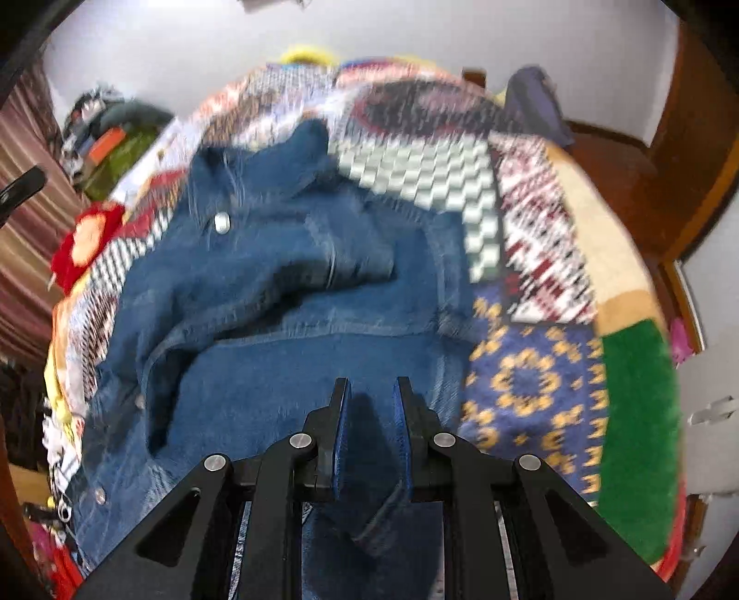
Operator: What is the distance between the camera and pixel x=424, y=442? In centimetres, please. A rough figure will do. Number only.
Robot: 8
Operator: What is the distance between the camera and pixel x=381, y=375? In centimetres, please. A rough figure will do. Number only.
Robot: 15
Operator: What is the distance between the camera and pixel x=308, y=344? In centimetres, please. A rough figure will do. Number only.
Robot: 17
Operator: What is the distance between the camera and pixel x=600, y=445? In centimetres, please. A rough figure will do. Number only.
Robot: 12
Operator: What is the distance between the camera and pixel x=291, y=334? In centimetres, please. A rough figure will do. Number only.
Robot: 18
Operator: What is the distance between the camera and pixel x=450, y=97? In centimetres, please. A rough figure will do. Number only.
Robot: 34
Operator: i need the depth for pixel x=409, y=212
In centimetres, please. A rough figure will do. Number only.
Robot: 23
